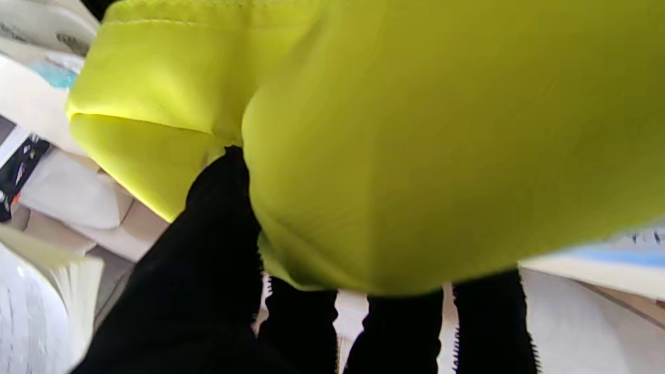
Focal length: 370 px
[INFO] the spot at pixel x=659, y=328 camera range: 20 inches.
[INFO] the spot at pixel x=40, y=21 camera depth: 12 inches.
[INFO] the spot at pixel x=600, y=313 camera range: 20 inches.
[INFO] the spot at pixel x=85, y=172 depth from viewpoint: 35 inches.
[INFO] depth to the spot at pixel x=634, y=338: 20 inches.
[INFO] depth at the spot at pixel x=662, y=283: 17 inches.
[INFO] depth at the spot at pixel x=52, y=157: 37 inches.
